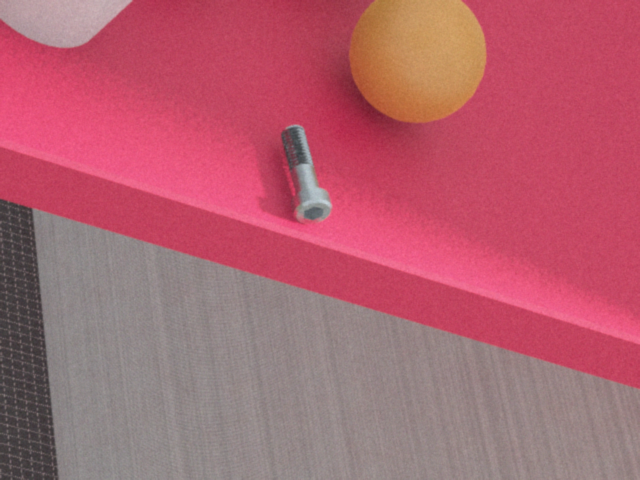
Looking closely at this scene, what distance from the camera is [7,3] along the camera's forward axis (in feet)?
3.31

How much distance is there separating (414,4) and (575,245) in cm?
13.3

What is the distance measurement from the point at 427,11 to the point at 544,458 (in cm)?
42.5

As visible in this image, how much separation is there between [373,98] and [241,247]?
0.10 metres

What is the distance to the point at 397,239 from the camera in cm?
107.5

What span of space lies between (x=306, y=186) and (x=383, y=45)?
0.08 m

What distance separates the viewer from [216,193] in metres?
1.03

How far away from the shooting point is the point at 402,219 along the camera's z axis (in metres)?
1.08

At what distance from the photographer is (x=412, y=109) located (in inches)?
43.11

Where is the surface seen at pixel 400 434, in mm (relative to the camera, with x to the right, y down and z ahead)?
(47, 114, 1570)

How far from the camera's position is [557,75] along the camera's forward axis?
121.7 centimetres

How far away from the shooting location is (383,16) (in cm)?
109.1

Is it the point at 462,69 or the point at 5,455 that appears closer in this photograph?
the point at 462,69

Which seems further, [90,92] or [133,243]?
[133,243]

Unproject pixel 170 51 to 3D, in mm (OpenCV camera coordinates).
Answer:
(-59, -75, 1064)

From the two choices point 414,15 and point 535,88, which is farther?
point 535,88

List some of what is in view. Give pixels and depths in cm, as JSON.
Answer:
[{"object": "ball", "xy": [417, 57], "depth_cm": 108.2}]

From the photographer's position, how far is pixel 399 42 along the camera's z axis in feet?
3.55
